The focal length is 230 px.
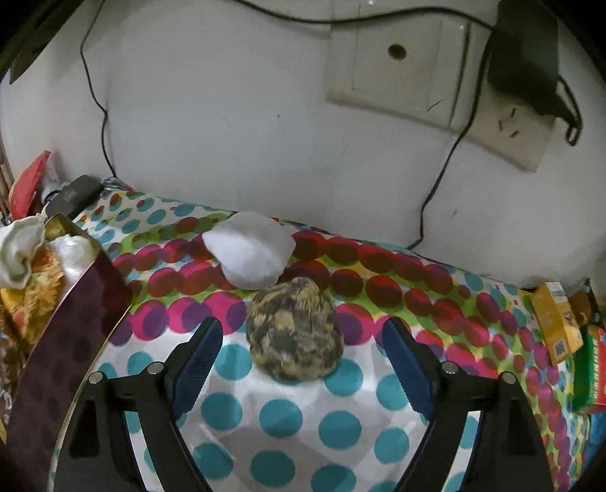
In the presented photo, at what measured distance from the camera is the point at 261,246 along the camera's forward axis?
0.470 ft

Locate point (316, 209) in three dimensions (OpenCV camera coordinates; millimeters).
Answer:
(13, -42, 203)

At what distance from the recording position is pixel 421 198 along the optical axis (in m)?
0.16

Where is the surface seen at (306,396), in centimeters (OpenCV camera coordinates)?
(0.2, 8.2, 11.8)

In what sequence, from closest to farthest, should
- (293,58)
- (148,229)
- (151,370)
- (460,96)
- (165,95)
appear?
1. (151,370)
2. (460,96)
3. (293,58)
4. (165,95)
5. (148,229)

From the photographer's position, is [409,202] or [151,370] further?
[409,202]

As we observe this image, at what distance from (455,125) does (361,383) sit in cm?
17.6

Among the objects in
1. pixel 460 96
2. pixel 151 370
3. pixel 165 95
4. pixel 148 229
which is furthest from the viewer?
pixel 148 229

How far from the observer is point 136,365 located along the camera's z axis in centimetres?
11.7

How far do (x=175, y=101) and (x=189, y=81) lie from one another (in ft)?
0.09

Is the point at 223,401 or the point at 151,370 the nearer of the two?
the point at 151,370

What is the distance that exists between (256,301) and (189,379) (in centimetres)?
5.3

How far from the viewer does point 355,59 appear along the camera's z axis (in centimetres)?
10.3

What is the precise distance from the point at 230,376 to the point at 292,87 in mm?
194

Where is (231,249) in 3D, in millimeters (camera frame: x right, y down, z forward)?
(-44, -4, 139)

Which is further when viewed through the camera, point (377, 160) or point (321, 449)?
point (377, 160)

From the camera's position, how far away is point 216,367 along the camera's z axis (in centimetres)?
12.6

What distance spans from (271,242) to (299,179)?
70 millimetres

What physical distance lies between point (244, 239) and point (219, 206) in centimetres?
11.6

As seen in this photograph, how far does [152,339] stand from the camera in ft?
0.43

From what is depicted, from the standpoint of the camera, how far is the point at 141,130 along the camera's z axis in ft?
0.61

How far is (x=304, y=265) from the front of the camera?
0.18 meters

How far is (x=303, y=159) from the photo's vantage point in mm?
172
